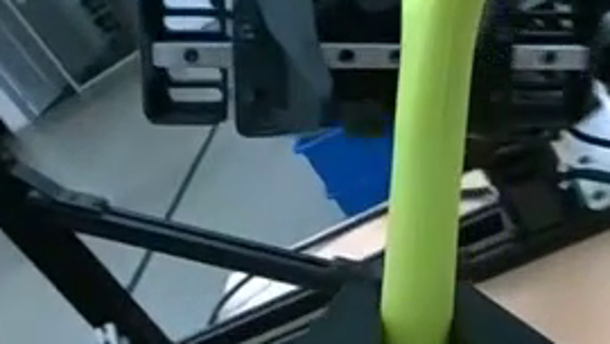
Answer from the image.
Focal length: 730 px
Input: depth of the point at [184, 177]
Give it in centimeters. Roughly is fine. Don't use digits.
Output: Three hundred eighty-four centimetres
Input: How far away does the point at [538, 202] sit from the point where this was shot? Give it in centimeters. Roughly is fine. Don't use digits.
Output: Fifty-four centimetres
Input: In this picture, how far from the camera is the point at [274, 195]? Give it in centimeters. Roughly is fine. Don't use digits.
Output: Three hundred nine centimetres
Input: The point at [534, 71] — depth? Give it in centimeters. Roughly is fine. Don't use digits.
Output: Thirty centimetres
